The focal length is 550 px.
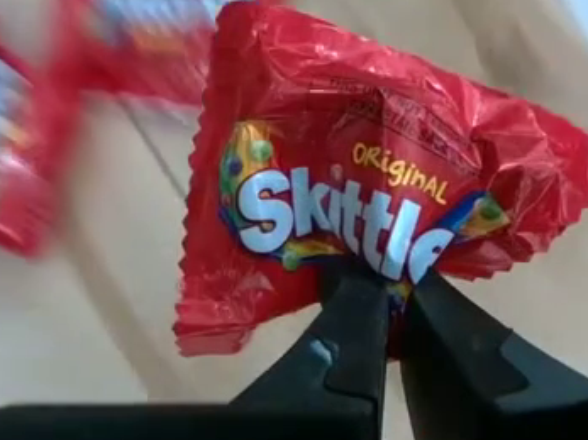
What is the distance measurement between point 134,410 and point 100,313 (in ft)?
0.555

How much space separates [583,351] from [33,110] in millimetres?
199

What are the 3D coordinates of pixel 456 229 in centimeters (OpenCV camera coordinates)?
(2.9, 0.2, 9.6)

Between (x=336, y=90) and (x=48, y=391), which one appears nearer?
(x=336, y=90)

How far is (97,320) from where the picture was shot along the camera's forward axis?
196mm

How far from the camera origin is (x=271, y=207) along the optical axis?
0.339 feet

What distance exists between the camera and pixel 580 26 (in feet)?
0.598

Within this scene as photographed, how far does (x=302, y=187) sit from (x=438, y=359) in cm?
4.1

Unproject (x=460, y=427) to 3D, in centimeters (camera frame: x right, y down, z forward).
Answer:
(2.1, 2.6, 6.8)

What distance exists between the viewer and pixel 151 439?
3.5 cm

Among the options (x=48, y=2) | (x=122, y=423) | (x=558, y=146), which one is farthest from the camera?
(x=48, y=2)

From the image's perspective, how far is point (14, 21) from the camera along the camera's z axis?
0.690 feet

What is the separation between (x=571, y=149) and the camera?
0.097 metres

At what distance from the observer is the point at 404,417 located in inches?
7.07

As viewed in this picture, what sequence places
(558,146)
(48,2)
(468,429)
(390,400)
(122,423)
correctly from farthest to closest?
(48,2), (390,400), (558,146), (468,429), (122,423)

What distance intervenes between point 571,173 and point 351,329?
0.175ft

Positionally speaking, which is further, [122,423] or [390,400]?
[390,400]

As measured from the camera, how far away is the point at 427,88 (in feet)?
0.314

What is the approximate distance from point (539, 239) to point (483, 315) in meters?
0.028

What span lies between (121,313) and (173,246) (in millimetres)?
29

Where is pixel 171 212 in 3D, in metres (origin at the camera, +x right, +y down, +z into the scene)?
(-0.041, -0.003, 0.196)

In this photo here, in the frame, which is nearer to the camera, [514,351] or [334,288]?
[514,351]

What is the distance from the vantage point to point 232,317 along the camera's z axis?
0.108 metres
